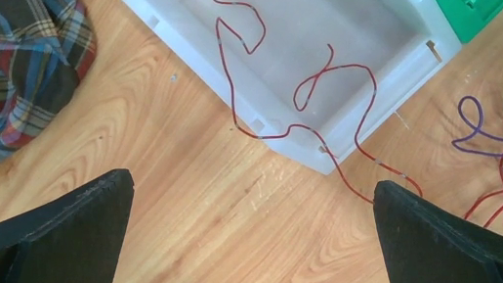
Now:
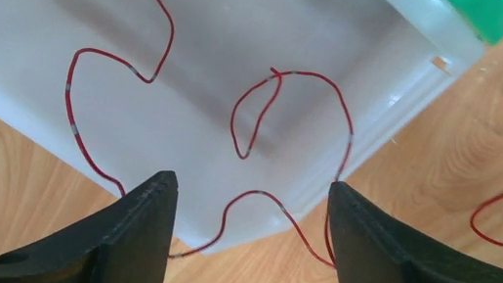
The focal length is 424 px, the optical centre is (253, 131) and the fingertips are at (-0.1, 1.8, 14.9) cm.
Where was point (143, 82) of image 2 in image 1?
[246, 53]
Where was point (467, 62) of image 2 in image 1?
[450, 51]
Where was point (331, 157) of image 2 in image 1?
[360, 107]
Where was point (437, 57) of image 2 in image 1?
[430, 41]
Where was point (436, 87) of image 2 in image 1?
[429, 71]
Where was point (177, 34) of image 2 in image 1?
[267, 33]
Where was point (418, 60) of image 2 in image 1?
[418, 43]
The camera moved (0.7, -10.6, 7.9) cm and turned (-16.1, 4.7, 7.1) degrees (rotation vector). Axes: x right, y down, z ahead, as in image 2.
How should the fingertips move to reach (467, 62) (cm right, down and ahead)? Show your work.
Same point in image 1: (450, 51)
Lens distortion: small
Without the rotation = (450, 51) rotated by (16.1, -4.7, -7.1) degrees = (408, -102)
Disparity in y = -102 − 62 = -164 px
Pixels from centre = -102 − 131 = -233 px
Depth = (focal length × move down − pixels from centre × move ahead) ÷ disparity = (424 × (-10.6) − (-233) × 7.9) ÷ (-164) = (-4494.4 − (-1840.7)) ÷ (-164) = -2653.7 ÷ (-164) = 16.2 cm
Right of the camera = (x − centre x) × depth ÷ focal length = (467 − 253) × 16.2 ÷ 424 = 8.2 cm
Down from the camera = (y − centre y) × depth ÷ focal length = (62 − 131) × 16.2 ÷ 424 = -2.6 cm
From the fingertips = (right, down, depth) − fingertips = (8.2, -2.6, 16.2) − (-0.1, 1.8, 14.9) = (8.3, -4.4, 1.3) cm
If I closed now, would that point be between the fingertips? no
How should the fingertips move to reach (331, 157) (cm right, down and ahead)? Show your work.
Same point in image 1: (360, 107)
Lens distortion: small
Without the rotation = (360, 107) rotated by (16.1, -4.7, -7.1) degrees = (317, -28)
Disparity in y = -28 − 157 = -185 px
Pixels from centre = -28 − 131 = -159 px
Depth = (focal length × move down − pixels from centre × move ahead) ÷ disparity = (424 × (-10.6) − (-159) × 7.9) ÷ (-185) = (-4494.4 − (-1256.1)) ÷ (-185) = -3238.3 ÷ (-185) = 17.5 cm
Right of the camera = (x − centre x) × depth ÷ focal length = (331 − 253) × 17.5 ÷ 424 = 3.2 cm
Down from the camera = (y − centre y) × depth ÷ focal length = (157 − 131) × 17.5 ÷ 424 = 1.1 cm
From the fingertips = (right, down, depth) − fingertips = (3.2, 1.1, 17.5) − (-0.1, 1.8, 14.9) = (3.3, -0.7, 2.6) cm
If I closed now, would that point be between the fingertips? no
